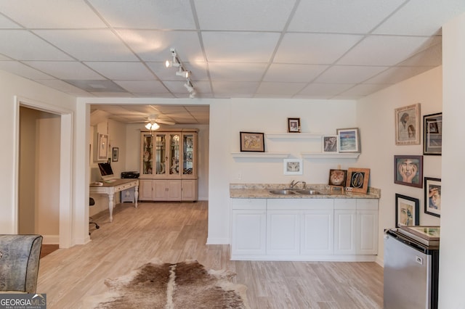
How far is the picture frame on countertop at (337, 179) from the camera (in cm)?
386.7
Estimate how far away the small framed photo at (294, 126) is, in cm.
393.9
